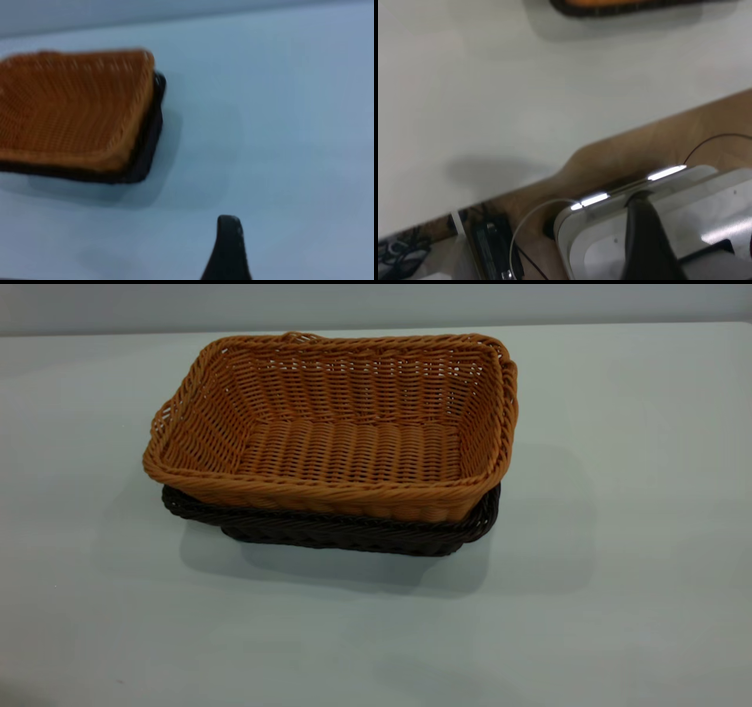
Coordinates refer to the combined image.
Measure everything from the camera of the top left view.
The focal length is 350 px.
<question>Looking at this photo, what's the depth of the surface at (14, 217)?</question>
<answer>54.5 centimeters</answer>
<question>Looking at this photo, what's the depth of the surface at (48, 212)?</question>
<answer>53.6 centimeters</answer>
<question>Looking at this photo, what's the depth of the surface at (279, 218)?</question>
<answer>45.5 centimeters</answer>
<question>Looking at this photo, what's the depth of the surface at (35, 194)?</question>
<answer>55.8 centimeters</answer>
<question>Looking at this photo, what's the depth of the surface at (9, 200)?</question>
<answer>56.2 centimeters</answer>
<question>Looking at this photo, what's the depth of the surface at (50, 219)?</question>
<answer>52.9 centimeters</answer>
